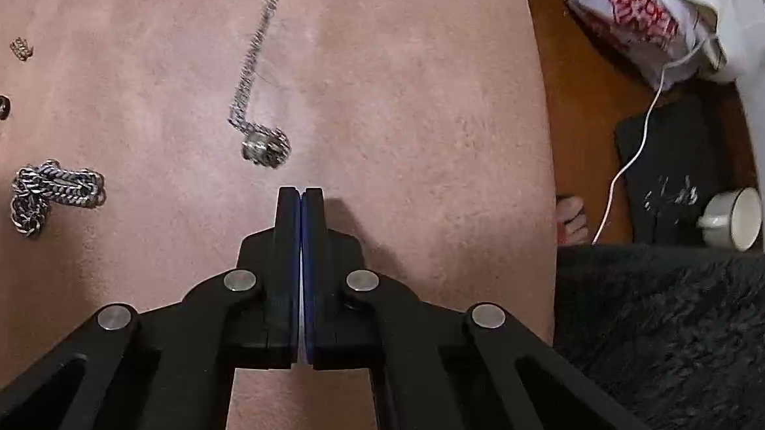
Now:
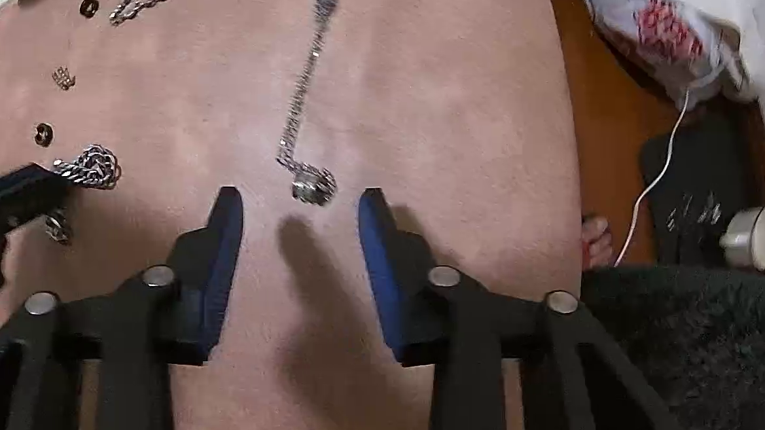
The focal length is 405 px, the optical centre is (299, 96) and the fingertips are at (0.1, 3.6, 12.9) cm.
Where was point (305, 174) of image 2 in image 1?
[257, 134]
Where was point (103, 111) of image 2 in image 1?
[59, 80]
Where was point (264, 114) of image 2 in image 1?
[217, 74]
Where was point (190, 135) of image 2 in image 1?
[144, 99]
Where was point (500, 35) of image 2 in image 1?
out of view
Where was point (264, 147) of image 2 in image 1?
[215, 108]
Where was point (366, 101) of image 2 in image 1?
[321, 59]
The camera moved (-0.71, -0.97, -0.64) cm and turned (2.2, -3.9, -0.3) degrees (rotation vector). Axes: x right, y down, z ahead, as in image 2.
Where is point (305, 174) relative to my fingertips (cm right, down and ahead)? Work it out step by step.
In image 1: (257, 134)
Lens distortion: small
Without the rotation = (257, 134) rotated by (-2.2, 3.9, 0.3) degrees = (284, 149)
Parallax in y = 149 - 174 = -25 px
Pixels from centre = 149 - 96 = 53 px
Depth = (focal length * move down - pixels from centre * move ahead) / parallax = (405 * (-0.97) - 53 * (-0.64)) / (-25) = (-392.85 - (-33.92)) / (-25) = -358.93 / (-25) = 14.4 cm
Right of the camera = (x - centre x) * depth / focal length = (305 - 299) * 14.4 / 405 = 0.2 cm
Down from the camera = (y - centre y) * depth / focal length = (174 - 96) * 14.4 / 405 = 2.8 cm
Offset = (right, down, depth) - fingertips = (0.2, 2.8, 14.4) - (0.1, 3.6, 12.9) = (0.1, -0.8, 1.5) cm
Between the fingers? no
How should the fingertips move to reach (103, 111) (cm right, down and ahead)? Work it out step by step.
In image 1: (59, 80)
Lens distortion: too large to triangulate
Depth by eye: about 19.5 cm
Right of the camera: about -10.3 cm
Down from the camera: about 0.8 cm
Offset = (right, down, depth) - fingertips = (-10.3, 0.8, 19.5) - (0.1, 3.6, 12.9) = (-10.4, -2.8, 6.6) cm
Between the fingers? no
